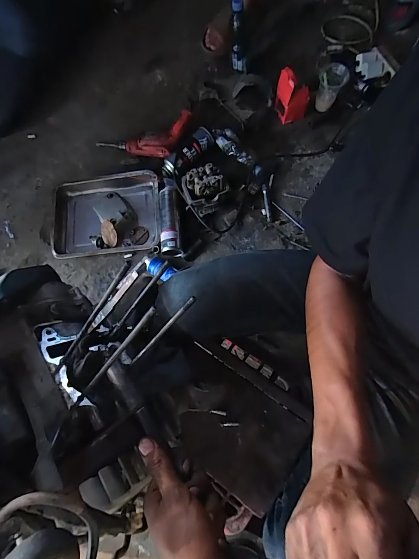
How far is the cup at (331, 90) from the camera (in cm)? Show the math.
Opposite edges: (345, 65), (315, 110)
Actual span: about 16.8 cm
Apparent span = sqrt((345 - 315)^2 + (110 - 65)^2) = 54 px
Focal length: about 290 px
Distance = focal length * actual span / apparent span = 290 * 16.8 / 54 = 90.2 cm
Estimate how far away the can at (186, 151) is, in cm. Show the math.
Opposite edges: (163, 176), (211, 131)
Actual span: about 20.6 cm
Apparent span = sqrt((211 - 163)^2 + (176 - 131)^2) = 66 px
Distance = focal length * actual span / apparent span = 290 * 20.6 / 66 = 90.5 cm
